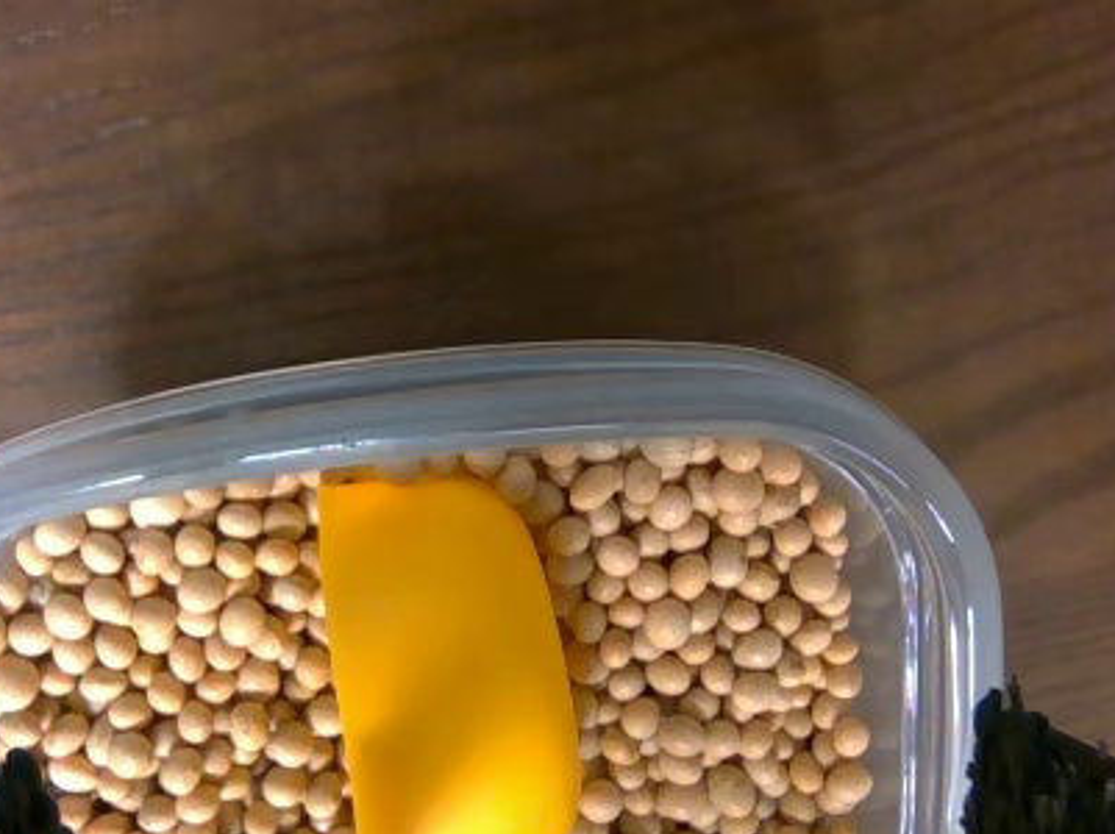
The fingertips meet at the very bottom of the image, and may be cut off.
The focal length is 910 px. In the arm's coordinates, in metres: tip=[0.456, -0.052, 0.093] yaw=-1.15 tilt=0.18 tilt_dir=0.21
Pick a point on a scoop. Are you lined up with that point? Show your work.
Scoop: at (443, 624)
Where the gripper would land: (477, 672)
Offset right in the picture ≈ -0.004 m
Offset up in the picture ≈ 0.007 m
Picture right, in the arm's axes = (cos(yaw), sin(yaw)) = (cos(-1.15), sin(-1.15)) = (0.408, -0.913)
Picture up, in the arm's axes = (-sin(yaw), cos(yaw)) = (0.913, 0.408)
Move = offset right * picture right + offset up * picture up = -0.004 * (0.408, -0.913) + 0.007 * (0.913, 0.408) = (0.005, 0.007) m
Goal = tip + move = (0.456, -0.052) + (0.005, 0.007) = (0.461, -0.045) m
Length of the move = sqrt(0.005^2 + 0.007^2) = 0.009 m
Lined up (within 0.02 m)? 0.009 < 0.02, so yes
